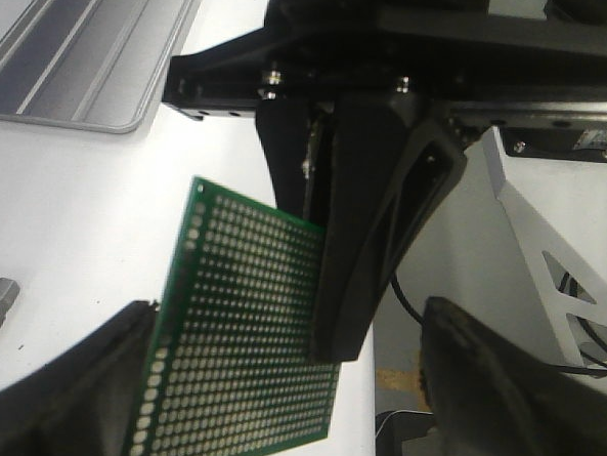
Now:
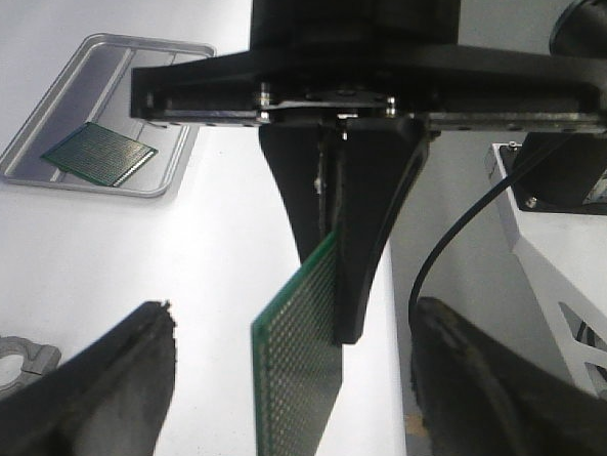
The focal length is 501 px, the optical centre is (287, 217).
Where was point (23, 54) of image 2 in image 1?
out of view
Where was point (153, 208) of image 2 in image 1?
[122, 144]
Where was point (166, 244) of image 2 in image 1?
[134, 181]
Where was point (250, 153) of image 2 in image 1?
hidden
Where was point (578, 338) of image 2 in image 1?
[561, 289]
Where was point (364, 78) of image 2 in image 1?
moved
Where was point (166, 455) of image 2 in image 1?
hidden
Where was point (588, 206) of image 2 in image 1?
[577, 152]
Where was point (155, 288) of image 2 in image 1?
[120, 225]
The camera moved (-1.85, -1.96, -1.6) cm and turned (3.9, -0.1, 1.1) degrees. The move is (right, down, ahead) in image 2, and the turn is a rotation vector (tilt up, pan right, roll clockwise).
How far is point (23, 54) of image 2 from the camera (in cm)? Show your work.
In image 1: out of view, so can't triangulate
Depth ≈ 54.7 cm
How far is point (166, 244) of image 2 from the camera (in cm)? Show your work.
In image 1: (134, 181)
Lens distortion: small
With the camera's turn undone = (134, 181) rotated by (-3.9, 0.1, -1.1) degrees = (135, 218)
Parallax in x = 135 − 166 = -31 px
Pixels from centre = 135 − 287 = -152 px
Depth = (focal length × move right − pixels from centre × move ahead) ÷ parallax = (501 × (-1.85) − (-152) × (-1.6)) ÷ (-31) = (-926.85 − 243.2) ÷ (-31) = -1170.05 ÷ (-31) = 37.7 cm
